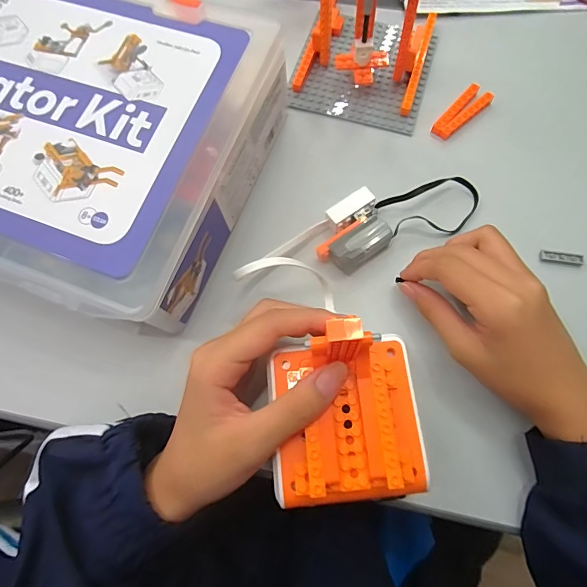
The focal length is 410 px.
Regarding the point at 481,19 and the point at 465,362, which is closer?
the point at 465,362

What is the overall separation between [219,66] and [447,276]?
0.694 ft

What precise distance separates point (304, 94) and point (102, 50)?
6.88 inches

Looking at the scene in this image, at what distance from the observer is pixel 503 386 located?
257mm

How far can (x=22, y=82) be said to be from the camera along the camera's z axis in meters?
0.271

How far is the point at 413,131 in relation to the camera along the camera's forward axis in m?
0.356

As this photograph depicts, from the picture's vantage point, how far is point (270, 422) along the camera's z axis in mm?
217

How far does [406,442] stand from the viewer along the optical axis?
237 millimetres

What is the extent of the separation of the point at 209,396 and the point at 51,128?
203 mm

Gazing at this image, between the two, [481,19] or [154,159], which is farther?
[481,19]

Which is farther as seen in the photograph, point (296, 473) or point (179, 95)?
point (179, 95)

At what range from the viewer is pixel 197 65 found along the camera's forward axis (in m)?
0.271

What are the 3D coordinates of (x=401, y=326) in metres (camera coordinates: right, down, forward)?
(0.082, 0.024, 0.314)

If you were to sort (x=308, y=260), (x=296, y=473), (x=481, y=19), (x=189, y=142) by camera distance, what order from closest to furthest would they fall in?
(x=296, y=473) → (x=189, y=142) → (x=308, y=260) → (x=481, y=19)

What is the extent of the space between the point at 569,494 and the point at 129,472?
0.257 meters

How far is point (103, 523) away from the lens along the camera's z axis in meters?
0.254

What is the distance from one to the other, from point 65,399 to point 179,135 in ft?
1.066

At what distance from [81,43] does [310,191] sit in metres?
0.207

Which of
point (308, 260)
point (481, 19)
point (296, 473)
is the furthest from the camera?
point (481, 19)

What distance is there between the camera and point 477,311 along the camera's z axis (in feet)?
0.806

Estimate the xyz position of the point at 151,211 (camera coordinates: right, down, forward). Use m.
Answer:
(-0.088, -0.052, 0.249)

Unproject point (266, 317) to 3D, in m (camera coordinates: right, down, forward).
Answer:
(-0.015, 0.012, 0.232)

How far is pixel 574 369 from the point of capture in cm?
25.5
